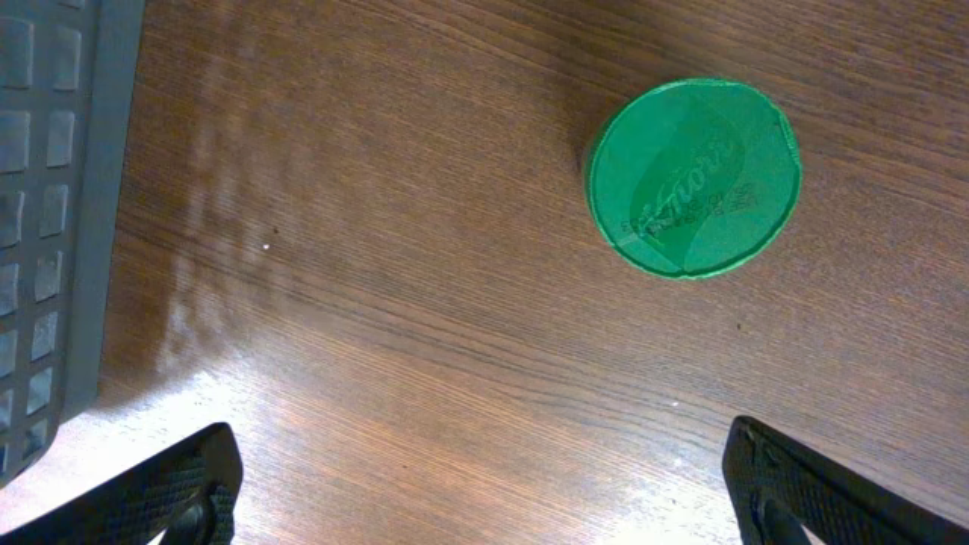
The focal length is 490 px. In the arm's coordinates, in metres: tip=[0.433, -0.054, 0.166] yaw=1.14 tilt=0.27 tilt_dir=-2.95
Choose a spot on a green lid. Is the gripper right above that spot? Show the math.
Green lid: pixel (694, 161)
Spot straight below the gripper: (535, 261)
Gap right in the picture ≈ 0.055 m
Gap up in the picture ≈ 0.054 m
Picture right, in the arm's axes = (cos(yaw), sin(yaw)) = (cos(1.14), sin(1.14)) = (0.418, 0.909)
Picture up, in the arm's axes = (-sin(yaw), cos(yaw)) = (-0.909, 0.418)
Move = gap right * picture right + gap up * picture up = 0.055 * (0.418, 0.909) + 0.054 * (-0.909, 0.418) = (-0.026, 0.073) m
Goal = tip + move = (0.433, -0.054) + (-0.026, 0.073) = (0.407, 0.019) m
Distance to move = sqrt((-0.026)^2 + 0.073^2) = 0.077 m
Lined up (within 0.02 m)? 0.077 >= 0.02, so no
